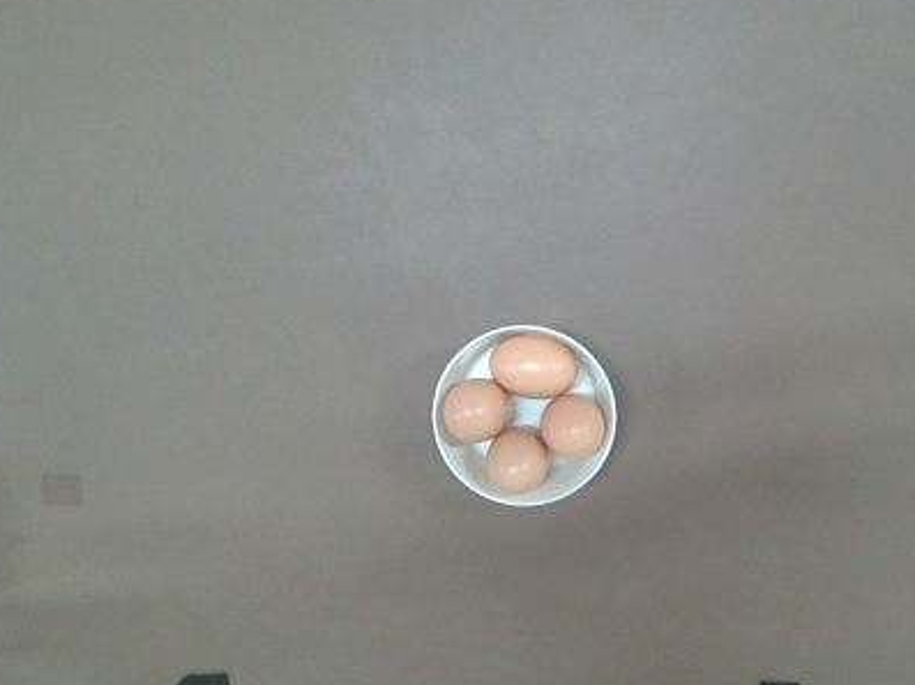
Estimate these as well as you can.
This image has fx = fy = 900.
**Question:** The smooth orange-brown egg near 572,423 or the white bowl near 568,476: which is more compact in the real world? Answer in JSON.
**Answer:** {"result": "smooth orange-brown egg"}

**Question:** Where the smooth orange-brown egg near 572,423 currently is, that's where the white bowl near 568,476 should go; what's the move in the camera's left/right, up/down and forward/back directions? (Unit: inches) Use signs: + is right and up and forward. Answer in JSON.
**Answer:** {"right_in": 0.1, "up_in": 1.4, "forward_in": -0.5}

